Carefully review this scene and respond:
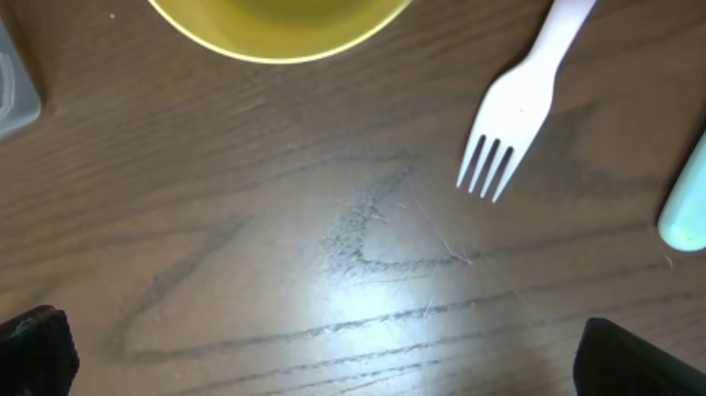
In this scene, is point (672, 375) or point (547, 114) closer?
point (672, 375)

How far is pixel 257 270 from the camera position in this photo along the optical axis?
255 millimetres

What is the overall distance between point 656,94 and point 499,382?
0.14 metres

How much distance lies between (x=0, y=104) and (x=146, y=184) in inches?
2.83

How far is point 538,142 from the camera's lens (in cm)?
22.3

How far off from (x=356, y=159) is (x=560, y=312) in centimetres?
11.5

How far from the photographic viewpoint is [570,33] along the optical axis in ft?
0.66

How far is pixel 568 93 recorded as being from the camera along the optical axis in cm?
21.6

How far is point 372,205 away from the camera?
0.24 m

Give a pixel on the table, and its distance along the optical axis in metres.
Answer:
(288, 247), 0.250 metres

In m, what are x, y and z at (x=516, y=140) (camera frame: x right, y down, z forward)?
(0.067, -0.024, 0.220)

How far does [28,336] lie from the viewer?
3.17 inches

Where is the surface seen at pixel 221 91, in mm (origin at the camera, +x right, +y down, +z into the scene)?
(-59, -48, 230)

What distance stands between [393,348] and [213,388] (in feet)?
0.32

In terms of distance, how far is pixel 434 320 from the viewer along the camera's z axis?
0.25 metres

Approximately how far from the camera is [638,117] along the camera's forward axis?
21.7 centimetres

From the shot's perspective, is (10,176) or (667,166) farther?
(10,176)

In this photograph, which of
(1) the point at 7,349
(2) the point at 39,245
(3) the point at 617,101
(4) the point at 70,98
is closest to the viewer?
(1) the point at 7,349
